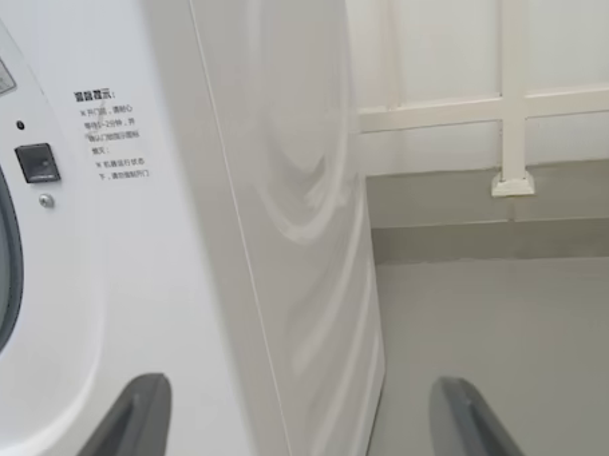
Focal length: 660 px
| range to the spot at pixel (466, 74) (m) | 1.26 |
| the spot at pixel (466, 74) / the spot at pixel (150, 157) distance (m) | 1.02 |
| d(the spot at pixel (228, 154), the spot at pixel (347, 107)) (m) | 0.35 |
